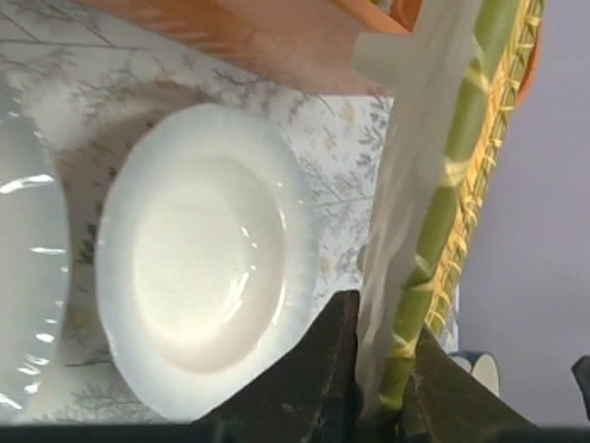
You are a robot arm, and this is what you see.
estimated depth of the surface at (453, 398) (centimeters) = 8
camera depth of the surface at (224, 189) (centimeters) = 42
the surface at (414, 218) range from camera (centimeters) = 9
